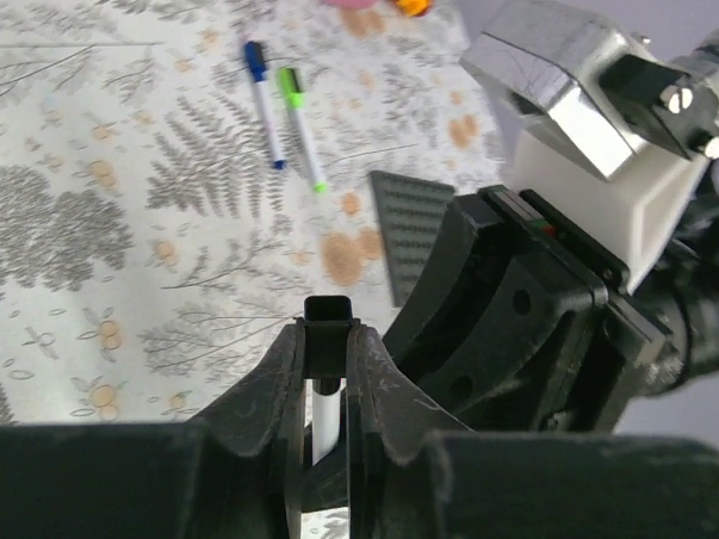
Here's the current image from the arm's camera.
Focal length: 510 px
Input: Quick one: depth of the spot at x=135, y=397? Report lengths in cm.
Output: About 28.0 centimeters.
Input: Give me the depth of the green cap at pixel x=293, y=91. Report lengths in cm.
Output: About 41.9 centimeters.
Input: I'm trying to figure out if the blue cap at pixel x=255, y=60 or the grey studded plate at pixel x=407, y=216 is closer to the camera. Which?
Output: The blue cap.
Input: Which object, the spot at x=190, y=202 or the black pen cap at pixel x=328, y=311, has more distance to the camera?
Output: The spot at x=190, y=202.
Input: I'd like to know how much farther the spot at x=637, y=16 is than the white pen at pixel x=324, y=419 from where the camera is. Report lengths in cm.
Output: About 46.0 centimeters.
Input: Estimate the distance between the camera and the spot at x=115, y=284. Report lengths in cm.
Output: About 28.8 centimeters.
